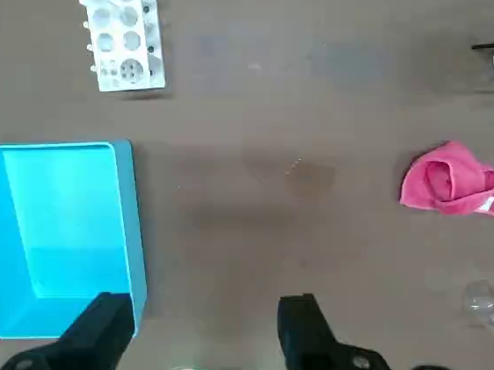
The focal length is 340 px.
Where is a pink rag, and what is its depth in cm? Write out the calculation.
Location: (447, 181)
Edges: (453, 213), (459, 143)
Size in pixels = √((459 − 453)² + (213 − 143)²) = 70 px
Actual size ≈ 11.2 cm
Depth = focal length × actual size ÷ size in pixels = 340 × 11.2 ÷ 70 = 54.4 cm
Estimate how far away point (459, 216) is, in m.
0.58
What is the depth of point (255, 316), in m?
0.66
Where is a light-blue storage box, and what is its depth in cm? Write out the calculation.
Location: (48, 209)
Edges: (44, 144), (50, 337)
Size in pixels = √((50 − 44)² + (337 − 144)²) = 193 px
Actual size ≈ 32.5 cm
Depth = focal length × actual size ÷ size in pixels = 340 × 32.5 ÷ 193 = 57.3 cm
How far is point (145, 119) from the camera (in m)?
0.55
